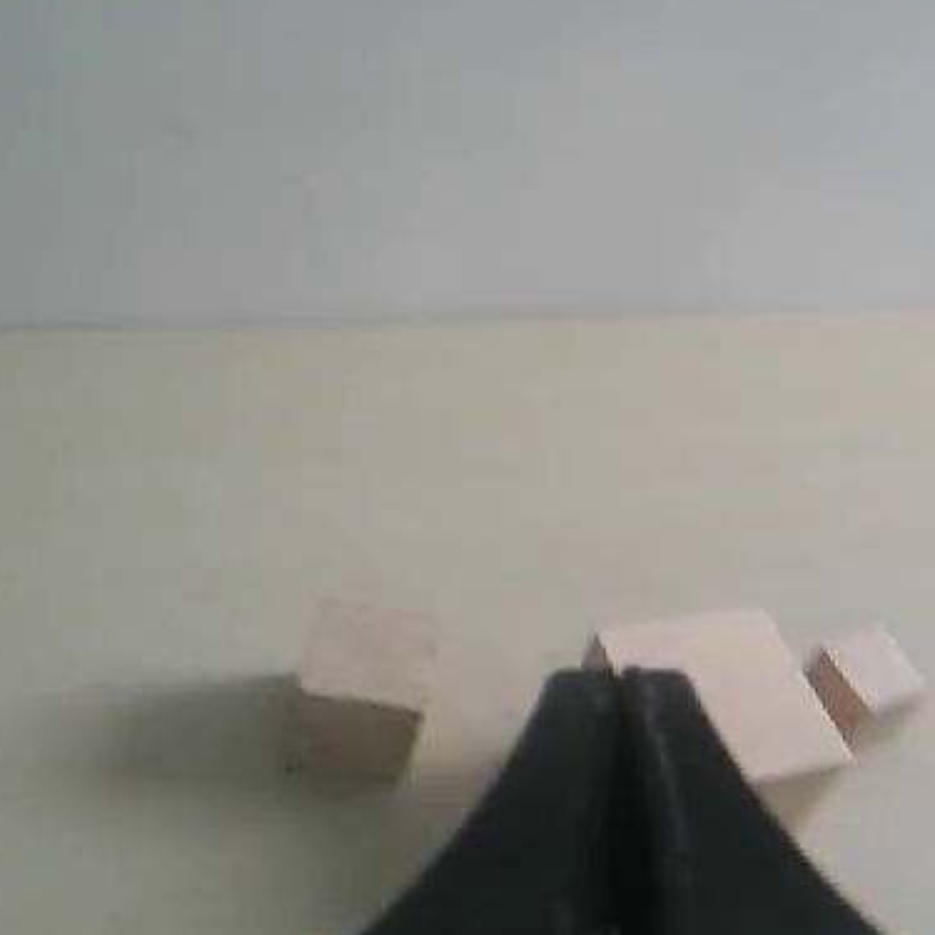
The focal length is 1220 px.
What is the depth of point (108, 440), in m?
0.60
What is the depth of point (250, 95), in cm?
59.6
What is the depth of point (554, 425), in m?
0.70
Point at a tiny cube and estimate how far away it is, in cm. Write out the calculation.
Position in the image: (367, 656)
Endpoints: (347, 773), (376, 609)
Size in the image = √((376 - 347)² + (773 - 609)²) = 167 px
Physical size ≈ 6.5 cm
Distance from the camera = focal length × physical size / size in the image = 1220 × 6.5 / 167 = 47.5 cm
